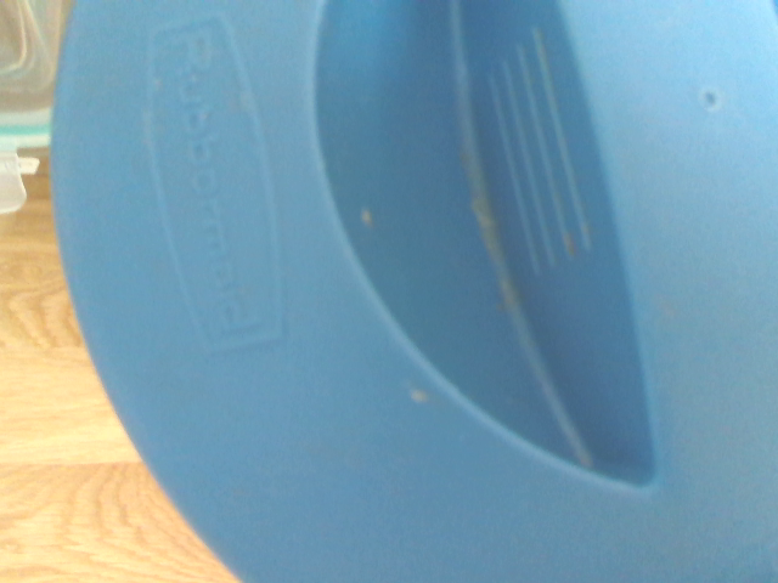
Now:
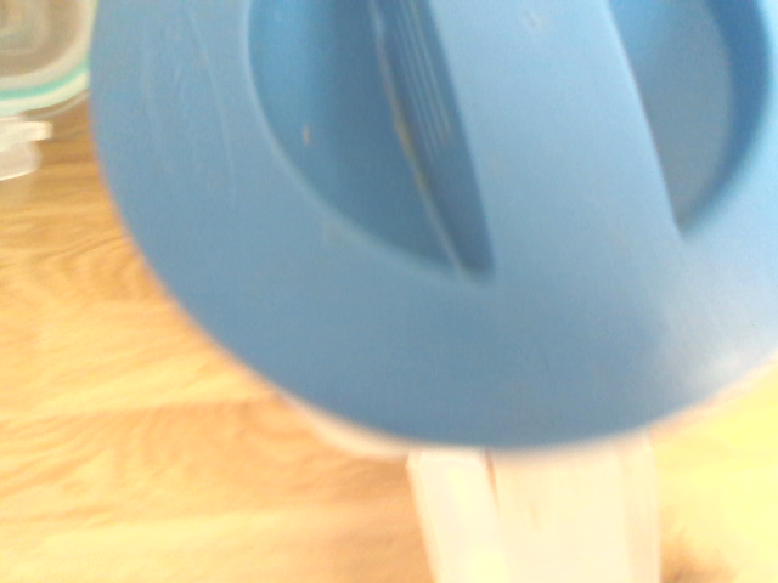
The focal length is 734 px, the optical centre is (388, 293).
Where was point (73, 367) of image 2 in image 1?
[27, 414]
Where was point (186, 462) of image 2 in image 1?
[135, 526]
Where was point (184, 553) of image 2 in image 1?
out of view
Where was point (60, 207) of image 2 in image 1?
[34, 244]
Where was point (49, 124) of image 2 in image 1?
[37, 161]
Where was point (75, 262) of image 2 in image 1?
[43, 303]
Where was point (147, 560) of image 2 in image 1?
out of view
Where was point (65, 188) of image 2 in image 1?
[41, 226]
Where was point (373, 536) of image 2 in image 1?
out of view
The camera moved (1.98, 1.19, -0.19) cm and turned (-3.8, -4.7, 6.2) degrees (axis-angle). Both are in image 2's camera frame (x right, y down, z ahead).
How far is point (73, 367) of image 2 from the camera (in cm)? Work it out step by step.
Match in image 1: (27, 414)
Lens distortion: small
Without the rotation = (27, 414) rotated by (3.8, 4.7, -6.2) degrees = (114, 394)
Parallax in x = 114 - 73 = 41 px
Pixels from centre = 114 - 388 = -274 px
Depth = (focal length * move right - pixels from centre * move ahead) / parallax = (734 * 1.98 - (-274) * (-0.19)) / 41 = (1453.32 - 52.06) / 41 = 1401.26 / 41 = 34.2 cm
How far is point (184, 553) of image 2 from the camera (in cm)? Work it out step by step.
Match in image 1: out of view, so can't triangulate
Depth: about 32.4 cm
